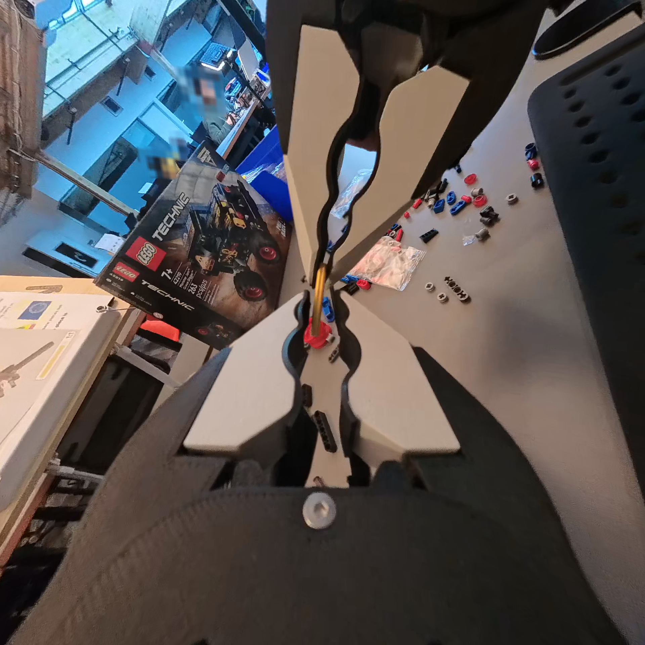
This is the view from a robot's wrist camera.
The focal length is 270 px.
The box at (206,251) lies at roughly 34 cm from the camera.
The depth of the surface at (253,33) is 113 cm.
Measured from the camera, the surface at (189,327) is 35 cm away.
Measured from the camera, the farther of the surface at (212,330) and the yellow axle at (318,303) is the surface at (212,330).
